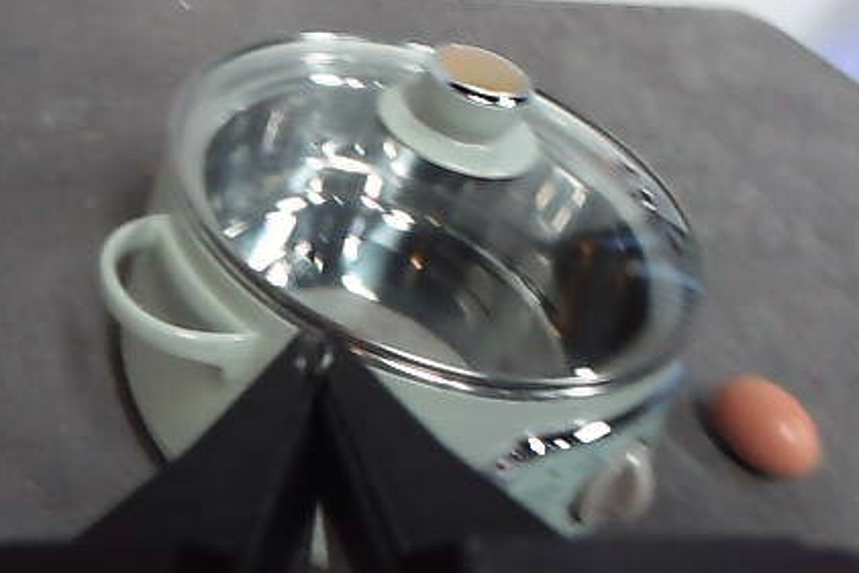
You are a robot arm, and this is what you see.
Prompt: in the cam frame, jaws up or down toward the egg @ (764, 425)
Format: JSON
Response: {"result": "down"}

Prompt: how far do I still have to push forward to be even with the egg @ (764, 425)
Measure in inches. Format: JSON
Response: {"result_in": 11.9}

Prompt: Operator check: the lid @ (388, 211) left or right of TCP? Format: JSON
Response: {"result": "right"}

Prompt: The egg @ (764, 425), relative to the gripper: left side or right side? Format: JSON
Response: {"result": "right"}

